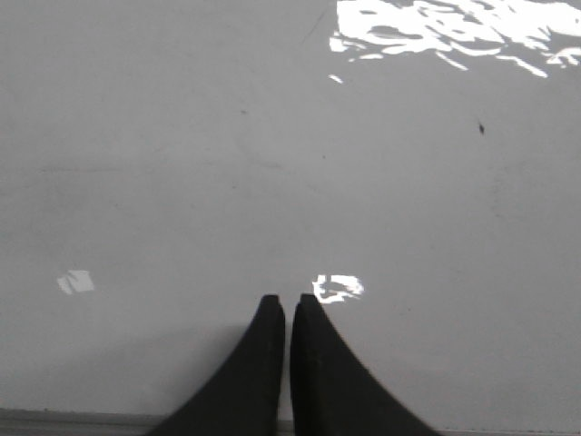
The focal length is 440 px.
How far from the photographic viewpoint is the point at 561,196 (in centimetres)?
15.3

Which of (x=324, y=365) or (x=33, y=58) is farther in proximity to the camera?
(x=33, y=58)

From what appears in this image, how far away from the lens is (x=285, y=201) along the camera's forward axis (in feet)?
0.484

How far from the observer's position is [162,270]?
142 mm

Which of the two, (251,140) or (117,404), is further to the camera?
(251,140)

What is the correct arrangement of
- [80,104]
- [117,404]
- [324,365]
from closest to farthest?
[324,365] → [117,404] → [80,104]

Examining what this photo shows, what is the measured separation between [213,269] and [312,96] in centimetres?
6.8

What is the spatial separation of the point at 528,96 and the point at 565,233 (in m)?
0.049

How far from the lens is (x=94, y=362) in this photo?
0.135 meters

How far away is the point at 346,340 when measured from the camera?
0.140 meters

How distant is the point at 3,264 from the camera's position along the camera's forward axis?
144 millimetres

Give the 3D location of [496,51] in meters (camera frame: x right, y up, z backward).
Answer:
(0.073, 0.052, -0.159)

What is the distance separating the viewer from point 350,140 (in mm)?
154

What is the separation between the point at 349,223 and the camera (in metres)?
0.147

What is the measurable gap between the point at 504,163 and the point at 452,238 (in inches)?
1.27

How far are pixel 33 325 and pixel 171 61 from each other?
0.096 metres

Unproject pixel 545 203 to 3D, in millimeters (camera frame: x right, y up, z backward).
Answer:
(86, -2, -152)

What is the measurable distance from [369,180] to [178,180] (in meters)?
0.065

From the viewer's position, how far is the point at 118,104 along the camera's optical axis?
15.2 cm

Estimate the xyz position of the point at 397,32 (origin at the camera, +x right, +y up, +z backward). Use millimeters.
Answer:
(37, 58, -158)

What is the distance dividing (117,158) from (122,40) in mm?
41

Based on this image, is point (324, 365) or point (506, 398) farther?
point (506, 398)

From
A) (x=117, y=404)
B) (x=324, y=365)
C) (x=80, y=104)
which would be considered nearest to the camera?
(x=324, y=365)
